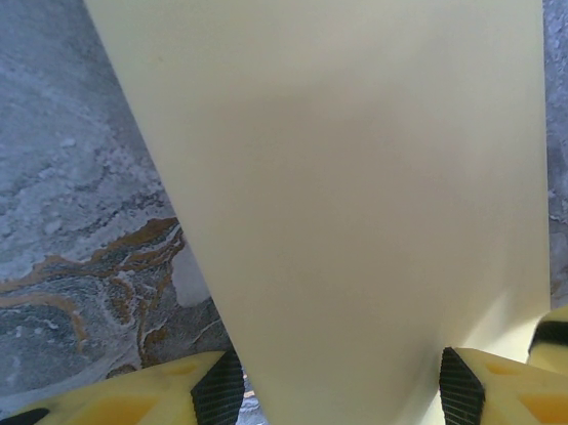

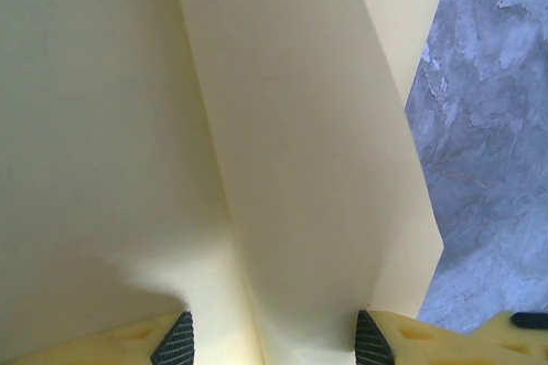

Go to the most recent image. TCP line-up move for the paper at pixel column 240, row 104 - Left by 0.6 centimetres, up by 5.0 centimetres
